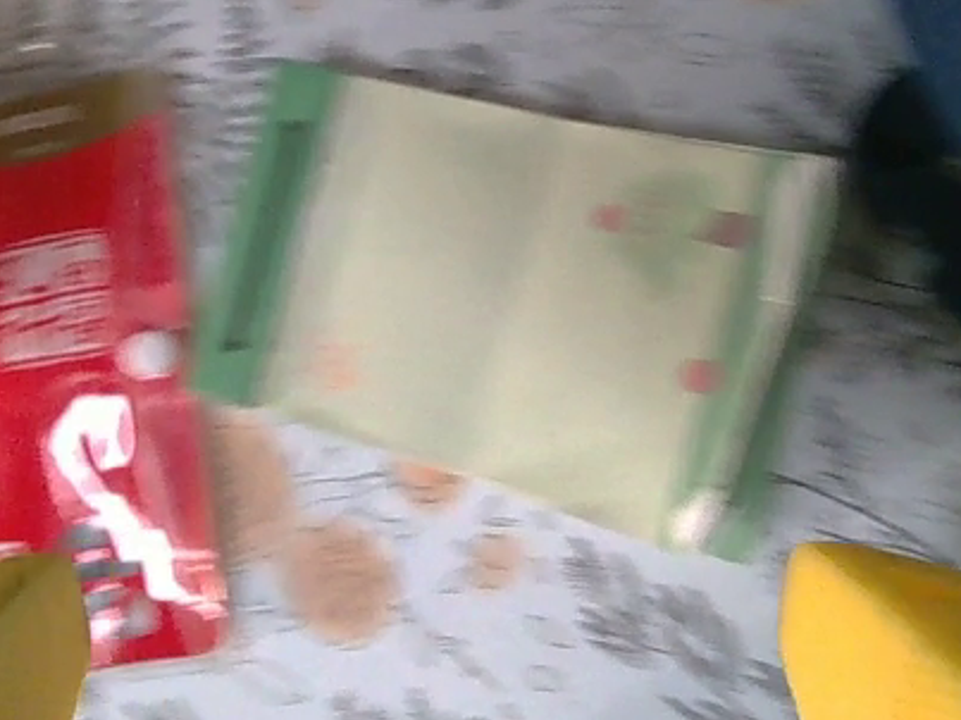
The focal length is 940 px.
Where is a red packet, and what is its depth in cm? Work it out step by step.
Pixel: (84, 385)
Edge pixels: (38, 96), (106, 666)
Size in pixels = √((106 − 38)² + (666 − 96)²) = 574 px
Physical size ≈ 16.2 cm
Distance from the camera = focal length × physical size ÷ size in pixels = 940 × 16.2 ÷ 574 = 26.5 cm
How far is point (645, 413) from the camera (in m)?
0.208
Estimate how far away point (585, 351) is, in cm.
21.6
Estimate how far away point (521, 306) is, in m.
0.223
